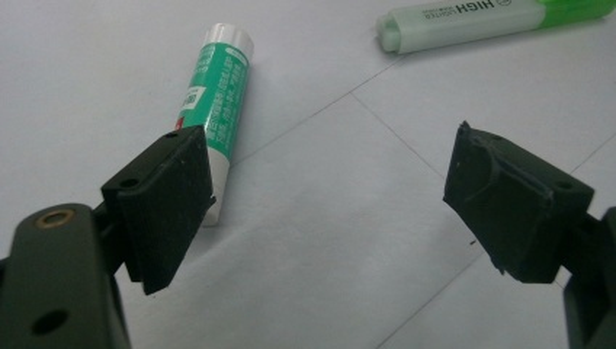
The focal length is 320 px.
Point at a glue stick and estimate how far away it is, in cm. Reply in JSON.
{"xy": [212, 102], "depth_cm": 13.2}
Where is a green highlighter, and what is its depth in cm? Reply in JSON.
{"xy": [420, 26], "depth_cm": 15.7}
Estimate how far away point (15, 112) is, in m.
0.17
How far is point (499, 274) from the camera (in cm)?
11.5
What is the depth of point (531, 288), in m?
0.11
